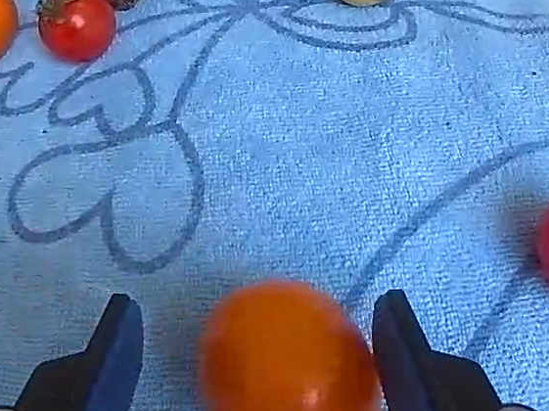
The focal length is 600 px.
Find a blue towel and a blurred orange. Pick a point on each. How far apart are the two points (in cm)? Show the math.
Blue towel: pixel (361, 145), depth ≈ 17.6 cm
Blurred orange: pixel (288, 377), depth ≈ 10.3 cm
Gap in the image plane ≈ 4.9 cm
Depth gap = 17.6 − 10.3 = 7.3 cm
Total distance = √(gap in the image plane² + depth gap²) = √(4.9² + 7.3²) = 8.8 cm
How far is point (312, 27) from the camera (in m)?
0.210
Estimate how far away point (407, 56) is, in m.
0.197
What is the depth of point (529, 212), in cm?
15.5
